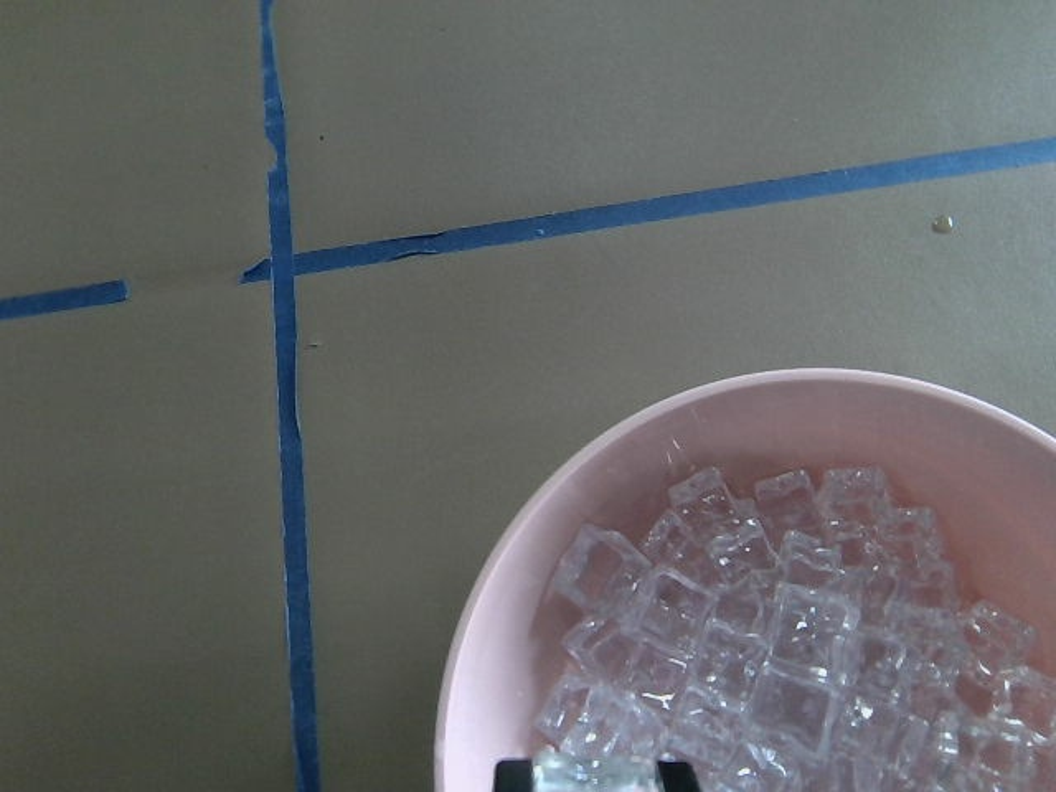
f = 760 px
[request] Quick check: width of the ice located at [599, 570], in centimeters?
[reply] Around 2.6 centimeters across.
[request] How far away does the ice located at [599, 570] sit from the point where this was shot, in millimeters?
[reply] Estimated at 258 millimeters.
